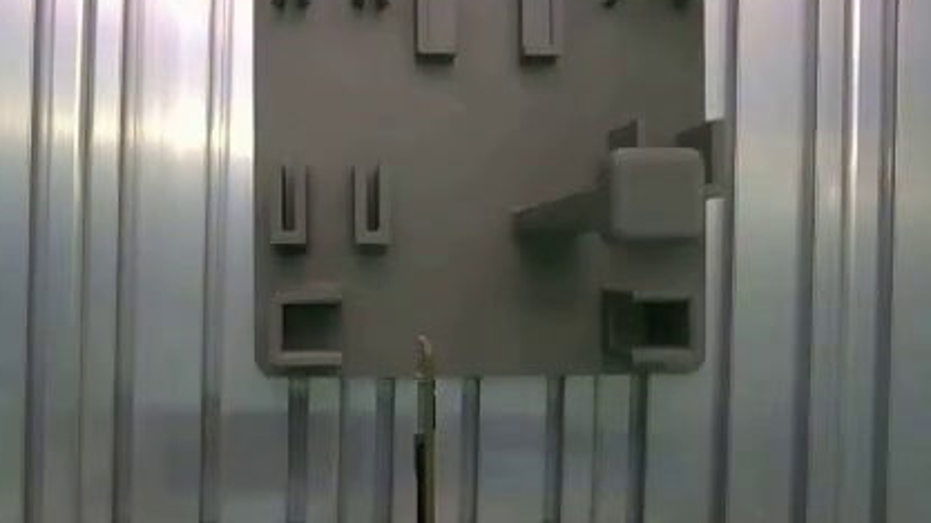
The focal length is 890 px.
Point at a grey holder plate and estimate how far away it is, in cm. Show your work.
Pixel: (490, 155)
Edges: (255, 137), (722, 137)
Size in the image = 722 − 255 = 467 px
Real size ≈ 20.1 cm
Depth = focal length × real size / size in the image = 890 × 20.1 / 467 = 38.3 cm
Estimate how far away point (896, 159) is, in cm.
42.2
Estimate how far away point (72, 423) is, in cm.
40.1
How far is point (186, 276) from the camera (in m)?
0.403
